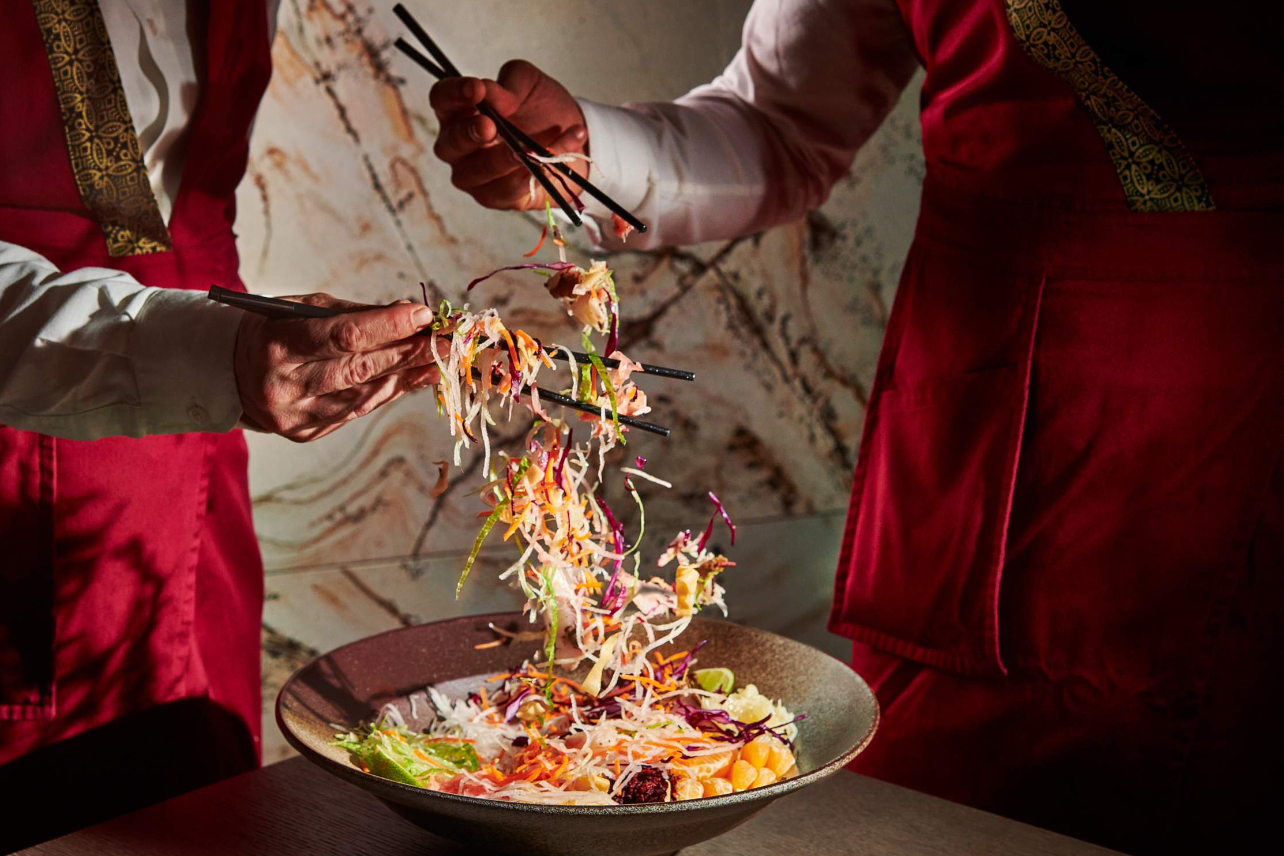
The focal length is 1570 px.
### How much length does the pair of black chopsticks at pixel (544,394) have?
0.207 m

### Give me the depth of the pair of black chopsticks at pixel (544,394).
0.711 m

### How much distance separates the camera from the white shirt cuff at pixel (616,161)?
0.948 m

